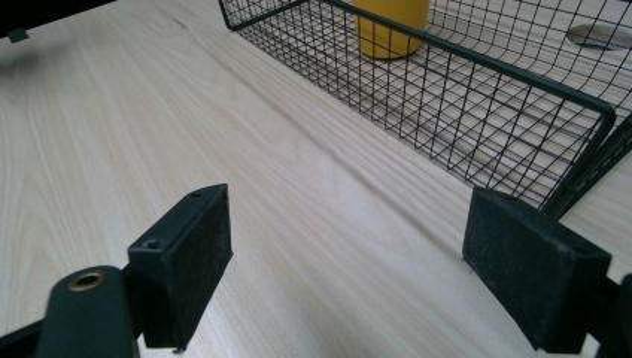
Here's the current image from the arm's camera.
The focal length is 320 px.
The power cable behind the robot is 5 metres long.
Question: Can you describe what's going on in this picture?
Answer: Two dark gripper jaws reach into view from the bottom, open over a pale wood-grain surface. Beyond them is a dark wire mesh basket with something yellow inside it.

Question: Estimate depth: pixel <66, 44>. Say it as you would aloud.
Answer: Four hundred thirteen millimetres

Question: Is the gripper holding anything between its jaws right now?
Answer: No, there is nothing between the jaws.

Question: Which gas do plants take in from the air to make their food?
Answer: Carbon dioxide

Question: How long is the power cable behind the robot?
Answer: The power cable is 5 metres long.

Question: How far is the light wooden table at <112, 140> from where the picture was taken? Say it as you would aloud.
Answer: Two hundred sixty-seven millimetres

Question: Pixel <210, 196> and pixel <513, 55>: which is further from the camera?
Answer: Pixel <513, 55>

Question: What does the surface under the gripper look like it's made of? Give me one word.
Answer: Wood

